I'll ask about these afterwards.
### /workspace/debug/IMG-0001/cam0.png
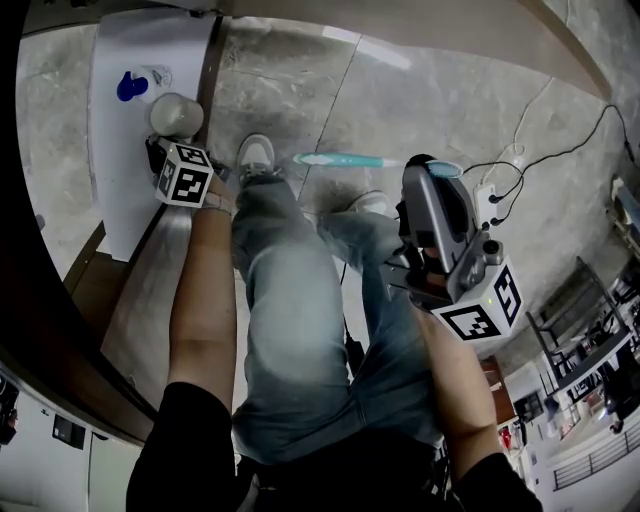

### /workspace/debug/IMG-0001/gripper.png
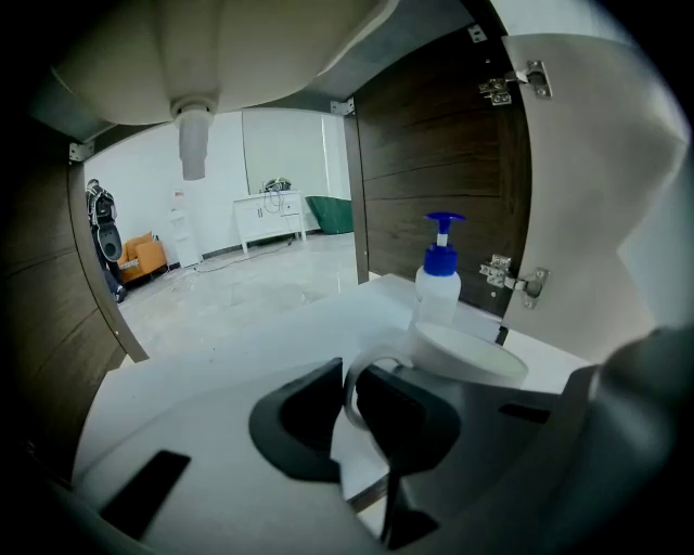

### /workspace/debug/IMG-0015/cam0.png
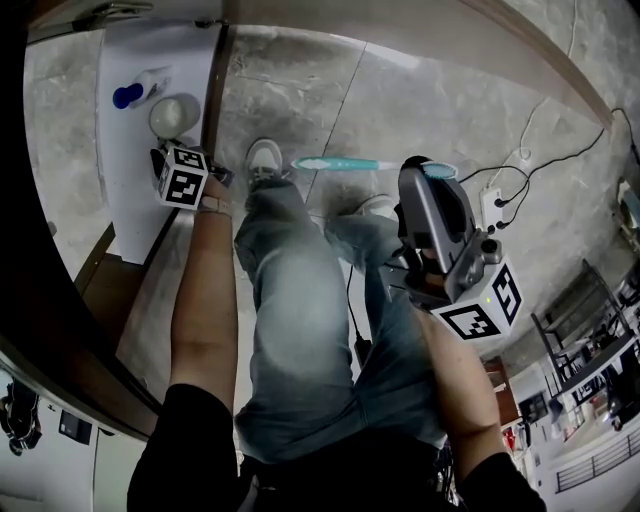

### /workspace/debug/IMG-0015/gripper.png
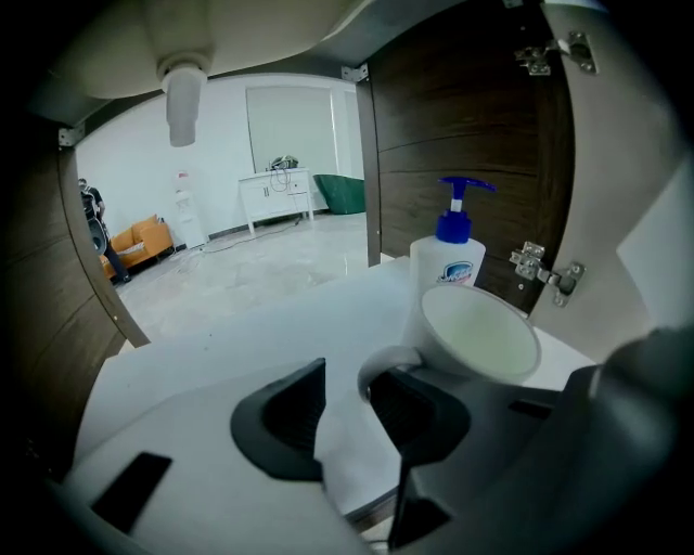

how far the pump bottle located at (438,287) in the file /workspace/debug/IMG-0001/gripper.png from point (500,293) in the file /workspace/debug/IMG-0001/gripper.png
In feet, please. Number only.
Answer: 0.6
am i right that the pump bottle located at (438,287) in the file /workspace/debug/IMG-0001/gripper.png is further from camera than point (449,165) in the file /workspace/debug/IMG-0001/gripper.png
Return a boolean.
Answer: false
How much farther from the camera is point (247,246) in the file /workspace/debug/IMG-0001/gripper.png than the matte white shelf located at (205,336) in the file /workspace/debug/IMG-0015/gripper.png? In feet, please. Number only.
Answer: 8.9
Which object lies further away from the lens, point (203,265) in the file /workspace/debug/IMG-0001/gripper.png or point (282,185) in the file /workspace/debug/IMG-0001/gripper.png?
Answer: point (282,185) in the file /workspace/debug/IMG-0001/gripper.png
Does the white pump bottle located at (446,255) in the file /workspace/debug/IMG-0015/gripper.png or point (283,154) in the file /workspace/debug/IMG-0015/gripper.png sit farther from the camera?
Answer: point (283,154) in the file /workspace/debug/IMG-0015/gripper.png
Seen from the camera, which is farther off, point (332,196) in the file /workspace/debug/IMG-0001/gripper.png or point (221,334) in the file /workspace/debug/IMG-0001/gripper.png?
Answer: point (332,196) in the file /workspace/debug/IMG-0001/gripper.png
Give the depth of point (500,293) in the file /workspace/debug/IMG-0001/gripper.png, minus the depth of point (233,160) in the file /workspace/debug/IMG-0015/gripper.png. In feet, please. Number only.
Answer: -6.6
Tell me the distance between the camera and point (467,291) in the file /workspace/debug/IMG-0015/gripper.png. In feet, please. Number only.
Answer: 0.3
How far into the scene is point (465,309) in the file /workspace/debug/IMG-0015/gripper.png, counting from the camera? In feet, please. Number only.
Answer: 0.3
